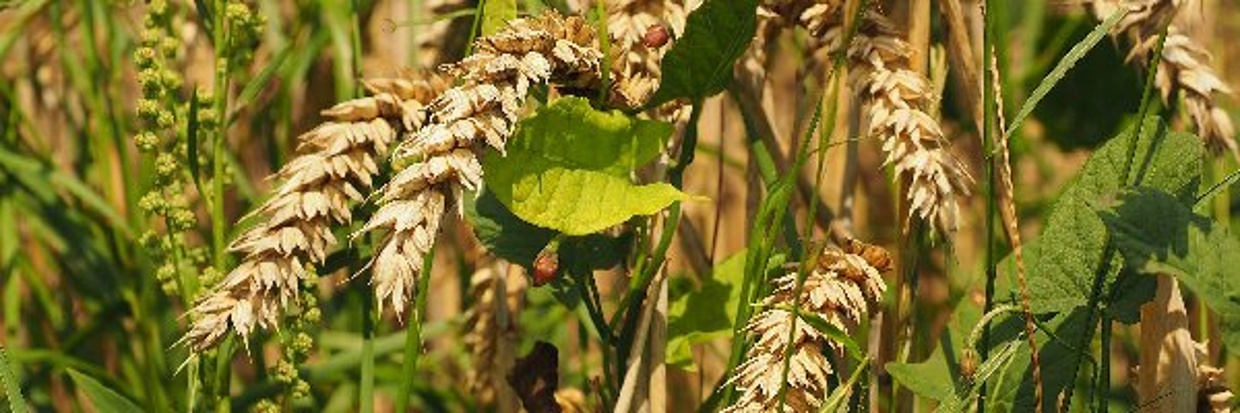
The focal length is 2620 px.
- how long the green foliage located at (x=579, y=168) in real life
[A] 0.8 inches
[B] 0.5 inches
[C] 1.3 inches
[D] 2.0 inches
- D
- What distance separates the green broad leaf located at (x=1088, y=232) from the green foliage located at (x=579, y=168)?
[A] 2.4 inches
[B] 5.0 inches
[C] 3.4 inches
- B
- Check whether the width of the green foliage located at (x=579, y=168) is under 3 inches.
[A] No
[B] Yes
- B
